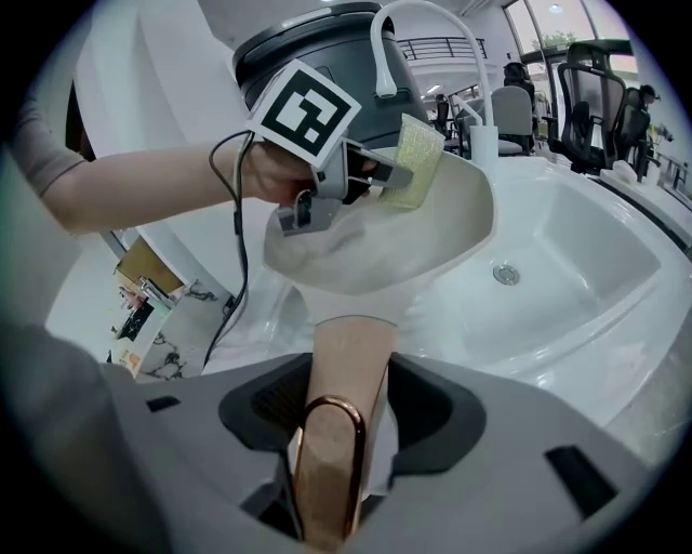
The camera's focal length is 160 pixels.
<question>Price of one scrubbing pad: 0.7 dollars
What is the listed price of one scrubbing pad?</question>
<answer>0.7 dollars</answer>
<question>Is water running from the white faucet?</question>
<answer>No, none is visible.</answer>
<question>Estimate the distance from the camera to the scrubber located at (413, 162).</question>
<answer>0.187 meters.</answer>
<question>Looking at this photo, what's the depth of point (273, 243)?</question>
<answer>0.206 meters.</answer>
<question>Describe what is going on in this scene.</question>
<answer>A gripper in the foreground holds a light-coloured pan by its handle over a white sink, while a person's arm reaches in with another gripper that has a black-and-white square marker on it. That second gripper holds a yellowish sponge-like pad against the pan, as if to scrub it. Office chairs and large windows can be seen in the background.</answer>
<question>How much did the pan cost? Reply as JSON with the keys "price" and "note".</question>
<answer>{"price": null, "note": "The photo doesn't show what the pan cost."}</answer>
